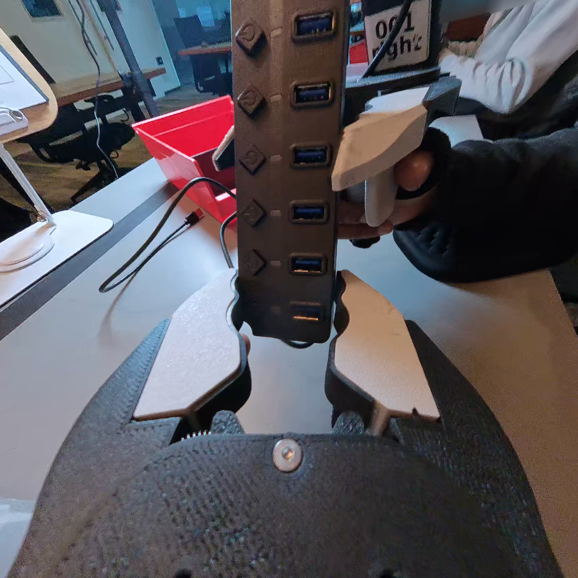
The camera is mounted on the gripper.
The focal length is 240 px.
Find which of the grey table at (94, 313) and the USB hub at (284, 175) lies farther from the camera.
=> grey table
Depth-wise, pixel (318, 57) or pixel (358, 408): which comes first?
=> pixel (358, 408)
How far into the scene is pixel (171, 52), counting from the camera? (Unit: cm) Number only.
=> 483
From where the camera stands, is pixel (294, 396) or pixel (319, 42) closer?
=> pixel (319, 42)
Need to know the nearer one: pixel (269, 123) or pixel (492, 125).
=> pixel (269, 123)
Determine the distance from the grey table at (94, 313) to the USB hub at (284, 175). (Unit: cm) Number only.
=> 31
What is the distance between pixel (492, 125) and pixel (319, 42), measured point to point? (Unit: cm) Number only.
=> 93
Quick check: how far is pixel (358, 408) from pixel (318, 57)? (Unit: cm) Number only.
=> 12
